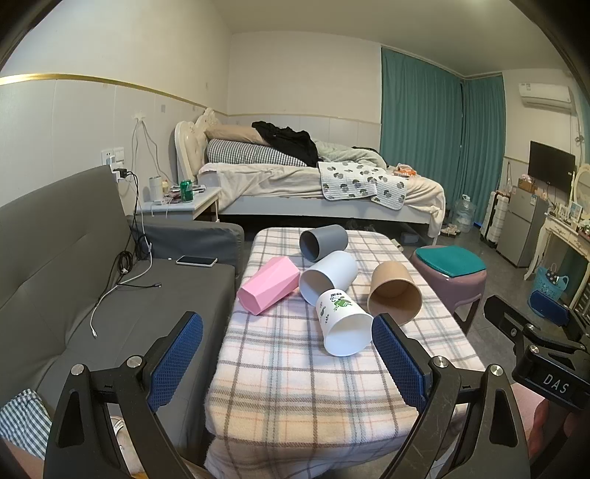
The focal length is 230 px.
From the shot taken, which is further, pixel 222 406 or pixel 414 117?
pixel 414 117

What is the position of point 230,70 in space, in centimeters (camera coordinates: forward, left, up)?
(225.6, 75.3, 244.5)

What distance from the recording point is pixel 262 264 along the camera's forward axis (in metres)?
0.492

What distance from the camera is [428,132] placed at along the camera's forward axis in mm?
2589

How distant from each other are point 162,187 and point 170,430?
1.218m

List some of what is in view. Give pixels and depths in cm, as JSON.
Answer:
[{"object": "white printed cup", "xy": [343, 324], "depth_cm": 25.7}, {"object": "pink faceted cup", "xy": [267, 289], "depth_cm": 33.9}, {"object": "phone", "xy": [196, 261], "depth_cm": 86.5}, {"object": "bed", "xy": [313, 184], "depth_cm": 153.6}, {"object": "brown paper cup", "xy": [395, 295], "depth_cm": 38.1}, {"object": "plain white cup", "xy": [328, 275], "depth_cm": 33.9}]

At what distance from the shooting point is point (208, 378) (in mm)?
486

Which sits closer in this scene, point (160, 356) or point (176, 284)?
point (160, 356)

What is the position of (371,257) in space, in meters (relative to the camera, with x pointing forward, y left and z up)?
(0.537, -0.210, -0.012)

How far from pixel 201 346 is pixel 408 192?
1.664 m

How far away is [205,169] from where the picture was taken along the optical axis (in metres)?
1.513

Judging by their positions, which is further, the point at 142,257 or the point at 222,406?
the point at 142,257

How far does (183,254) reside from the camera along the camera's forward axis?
2.920ft

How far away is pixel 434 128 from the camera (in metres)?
2.547

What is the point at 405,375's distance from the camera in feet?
0.224

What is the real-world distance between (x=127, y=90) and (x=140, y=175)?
51.7 cm

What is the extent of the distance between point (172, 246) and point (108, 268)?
0.984 feet

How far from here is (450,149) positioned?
266.1cm
